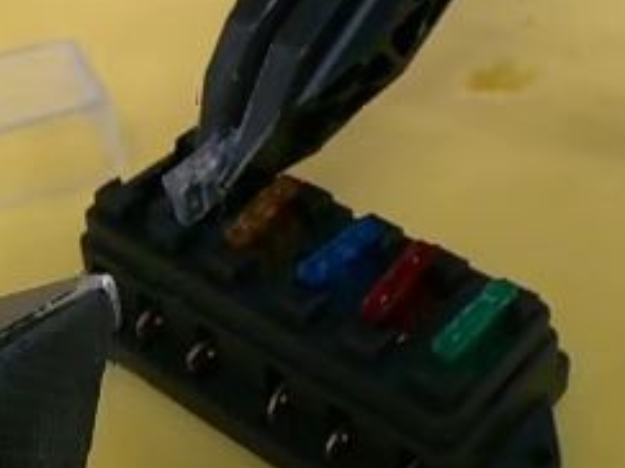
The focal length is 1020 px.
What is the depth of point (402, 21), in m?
0.196
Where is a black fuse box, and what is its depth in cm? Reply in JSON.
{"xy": [389, 371], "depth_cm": 16.7}
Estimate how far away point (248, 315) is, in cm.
17.8
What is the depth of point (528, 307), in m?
0.173
